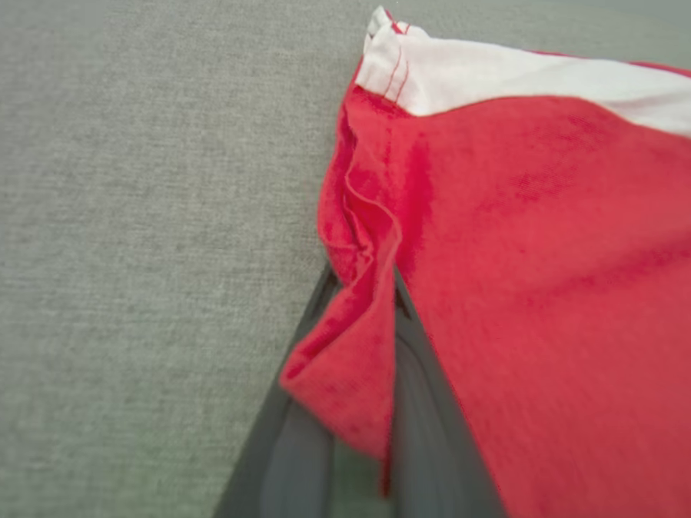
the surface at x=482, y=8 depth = 20.2 cm
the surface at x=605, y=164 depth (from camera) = 12.3 cm
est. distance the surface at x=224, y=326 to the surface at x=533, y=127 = 11.7 cm
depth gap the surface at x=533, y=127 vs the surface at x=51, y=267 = 2.6 cm
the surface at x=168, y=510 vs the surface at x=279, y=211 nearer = The surface at x=168, y=510
